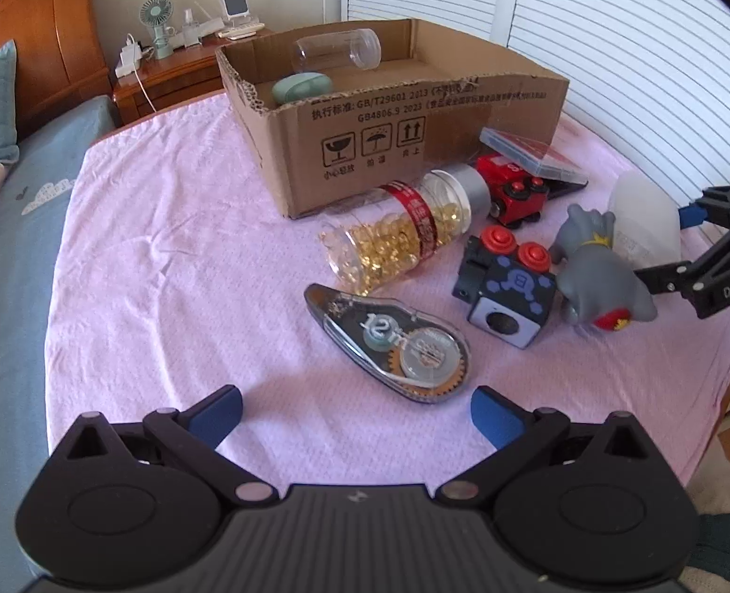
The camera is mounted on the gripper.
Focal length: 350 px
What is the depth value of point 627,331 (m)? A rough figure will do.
0.17 metres from the camera.
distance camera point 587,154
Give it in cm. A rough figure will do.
It's roughly 29 centimetres from the lens.
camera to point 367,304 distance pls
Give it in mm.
Estimated at 167 millimetres.
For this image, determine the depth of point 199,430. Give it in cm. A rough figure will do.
It's about 10 centimetres away.
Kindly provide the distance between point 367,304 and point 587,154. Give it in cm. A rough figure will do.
That's roughly 31 centimetres.
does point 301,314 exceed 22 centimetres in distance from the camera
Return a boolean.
False
